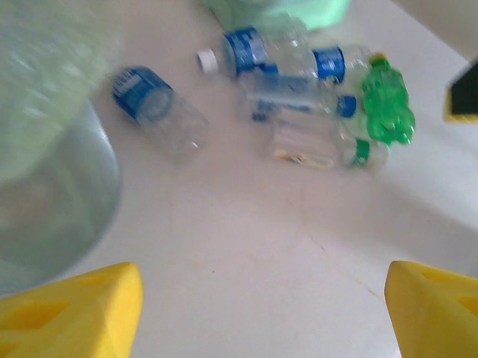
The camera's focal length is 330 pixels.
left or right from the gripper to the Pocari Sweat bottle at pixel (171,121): left
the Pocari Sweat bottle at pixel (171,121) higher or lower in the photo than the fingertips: higher
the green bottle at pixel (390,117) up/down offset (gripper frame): down by 66 millimeters
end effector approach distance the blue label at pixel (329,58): 404 millimeters
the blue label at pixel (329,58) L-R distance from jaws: right by 95 millimeters
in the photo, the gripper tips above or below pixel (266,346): above
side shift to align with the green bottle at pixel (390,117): right by 167 millimeters
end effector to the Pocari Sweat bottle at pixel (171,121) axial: 320 millimeters
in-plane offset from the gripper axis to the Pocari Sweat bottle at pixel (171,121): left by 113 millimeters, down by 67 millimeters
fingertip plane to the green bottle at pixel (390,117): 337 millimeters
